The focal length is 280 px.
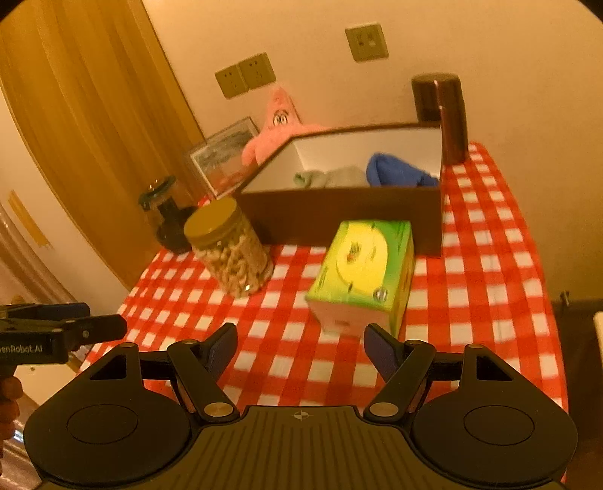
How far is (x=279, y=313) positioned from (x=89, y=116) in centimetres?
61.7

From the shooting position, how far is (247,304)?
1.462 feet

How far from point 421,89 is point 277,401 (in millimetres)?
607

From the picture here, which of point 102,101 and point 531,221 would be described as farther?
point 531,221

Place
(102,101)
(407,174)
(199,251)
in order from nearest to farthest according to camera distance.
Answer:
(199,251)
(407,174)
(102,101)

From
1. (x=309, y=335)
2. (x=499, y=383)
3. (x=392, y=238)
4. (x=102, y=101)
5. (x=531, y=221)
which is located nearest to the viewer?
(x=499, y=383)

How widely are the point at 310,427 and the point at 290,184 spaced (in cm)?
60.7

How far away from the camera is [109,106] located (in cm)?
49.7

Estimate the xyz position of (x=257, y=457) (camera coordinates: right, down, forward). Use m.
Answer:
(-0.009, 0.040, 0.046)

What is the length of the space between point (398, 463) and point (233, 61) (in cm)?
84.2

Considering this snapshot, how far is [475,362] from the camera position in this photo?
0.076 m

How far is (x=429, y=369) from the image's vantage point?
0.265ft

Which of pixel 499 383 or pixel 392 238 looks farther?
pixel 392 238

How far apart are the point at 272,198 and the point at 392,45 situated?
0.477 m

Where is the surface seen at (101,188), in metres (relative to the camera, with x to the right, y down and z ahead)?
(-0.458, -0.165, 0.516)

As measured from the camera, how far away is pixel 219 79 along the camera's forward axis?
2.176 feet

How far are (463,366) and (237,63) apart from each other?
2.677ft

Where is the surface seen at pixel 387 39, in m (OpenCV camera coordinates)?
(0.199, -0.509, 0.478)

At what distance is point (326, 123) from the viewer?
69.2 centimetres

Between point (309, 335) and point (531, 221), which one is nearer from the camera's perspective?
point (309, 335)

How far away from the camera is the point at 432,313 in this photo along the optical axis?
1.063 feet

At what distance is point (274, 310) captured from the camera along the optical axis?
418 mm

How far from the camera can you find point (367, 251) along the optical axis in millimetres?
318
